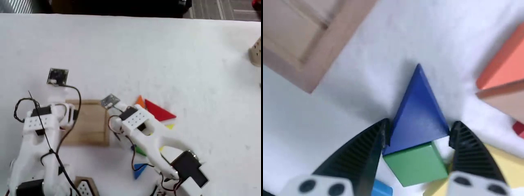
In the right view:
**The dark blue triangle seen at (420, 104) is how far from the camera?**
Around 9.9 cm.

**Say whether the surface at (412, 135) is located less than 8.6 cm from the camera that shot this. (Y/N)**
N.

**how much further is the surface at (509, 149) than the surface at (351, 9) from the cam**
Around 4.2 cm.

